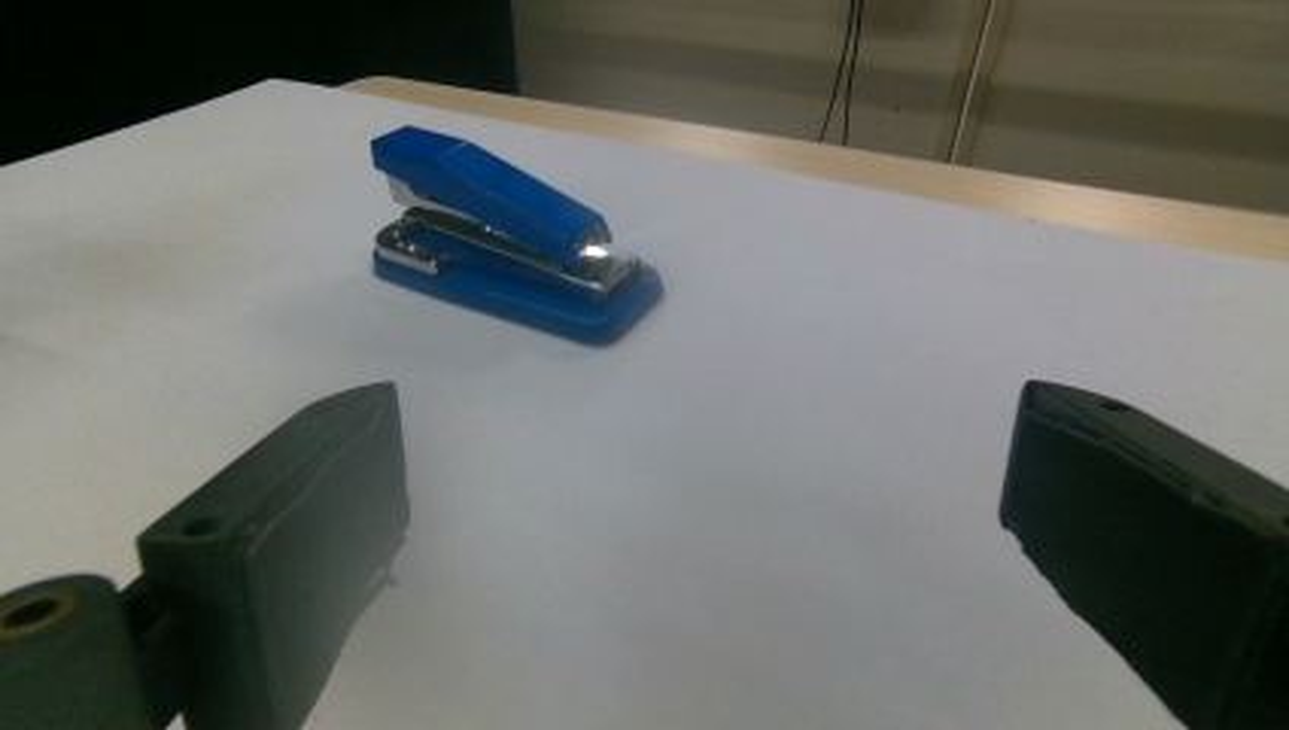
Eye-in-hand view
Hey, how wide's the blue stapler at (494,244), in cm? 5.7 centimetres
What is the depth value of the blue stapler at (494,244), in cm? I'd say 27.4 centimetres.
